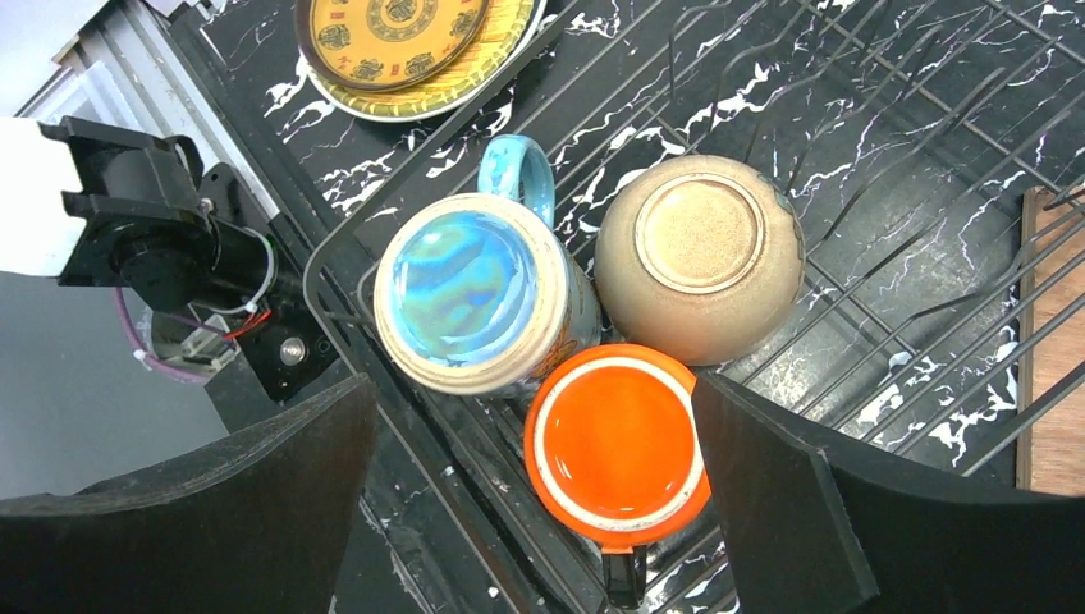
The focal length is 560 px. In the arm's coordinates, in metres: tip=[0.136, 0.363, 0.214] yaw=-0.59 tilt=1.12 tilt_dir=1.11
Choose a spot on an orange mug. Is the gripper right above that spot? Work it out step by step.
Orange mug: at (617, 443)
Spot straight below the gripper: (591, 403)
Offset right in the image ≈ 0.011 m
Offset up in the image ≈ -0.016 m
Image right, in the arm's axes = (cos(yaw), sin(yaw)) = (cos(-0.59), sin(-0.59)) = (0.831, -0.556)
Image up, in the arm's axes = (-sin(yaw), cos(yaw)) = (0.556, 0.831)
Move = offset right × image right + offset up × image up = 0.011 × (0.831, -0.556) + (-0.016) × (0.556, 0.831) = (0.000, -0.019) m
Goal = tip + move = (0.136, 0.363) + (0.000, -0.019) = (0.136, 0.344) m
Distance to move = √(0.000² + (-0.019)²) = 0.019 m
Lined up (within 0.02 m)? 0.019 < 0.02, so yes
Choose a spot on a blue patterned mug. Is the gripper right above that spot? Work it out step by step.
Blue patterned mug: at (471, 292)
Spot straight below the gripper: (591, 403)
Offset right in the image ≈ -0.041 m
Offset up in the image ≈ 0.043 m
Image right, in the arm's axes = (cos(yaw), sin(yaw)) = (cos(-0.59), sin(-0.59)) = (0.831, -0.556)
Image up, in the arm's axes = (-sin(yaw), cos(yaw)) = (0.556, 0.831)
Move = offset right × image right + offset up × image up = -0.041 × (0.831, -0.556) + 0.043 × (0.556, 0.831) = (-0.010, 0.059) m
Goal = tip + move = (0.136, 0.363) + (-0.010, 0.059) = (0.126, 0.422) m
Distance to move = √((-0.010)² + 0.059²) = 0.060 m
Lined up (within 0.02 m)? 0.060 ≥ 0.02, so no
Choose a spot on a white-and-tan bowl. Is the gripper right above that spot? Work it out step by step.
White-and-tan bowl: at (703, 256)
Spot straight below the gripper: (591, 403)
Offset right in the image ≈ 0.050 m
Offset up in the image ≈ 0.067 m
Image right, in the arm's axes = (cos(yaw), sin(yaw)) = (cos(-0.59), sin(-0.59)) = (0.831, -0.556)
Image up, in the arm's axes = (-sin(yaw), cos(yaw)) = (0.556, 0.831)
Move = offset right × image right + offset up × image up = 0.050 × (0.831, -0.556) + 0.067 × (0.556, 0.831) = (0.079, 0.028) m
Goal = tip + move = (0.136, 0.363) + (0.079, 0.028) = (0.215, 0.391) m
Distance to move = √(0.079² + 0.028²) = 0.084 m
Lined up (within 0.02 m)? 0.084 ≥ 0.02, so no
